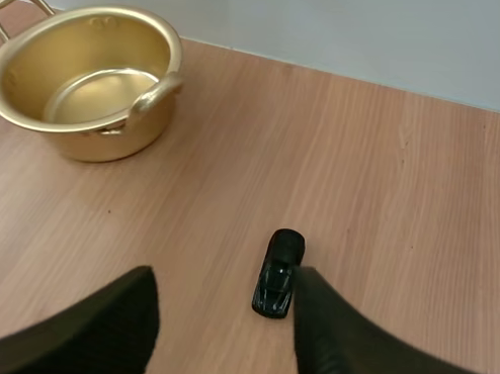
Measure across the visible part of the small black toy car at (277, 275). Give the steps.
Physical size ≈ 6.7 cm
Edges: (266, 316), (291, 230)
Size in the image = √((291 − 266)² + (316 − 230)²) = 90 px
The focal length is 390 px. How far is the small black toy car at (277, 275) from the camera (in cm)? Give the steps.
Distance = focal length × physical size / size in the image = 390 × 6.7 / 90 = 29.0 cm
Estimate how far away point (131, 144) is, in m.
0.35
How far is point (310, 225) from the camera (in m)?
0.33
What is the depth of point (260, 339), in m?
0.28
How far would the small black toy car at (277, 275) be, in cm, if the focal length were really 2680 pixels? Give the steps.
Distance = focal length × physical size / size in the image = 2680 × 6.7 / 90 = 199.5 cm
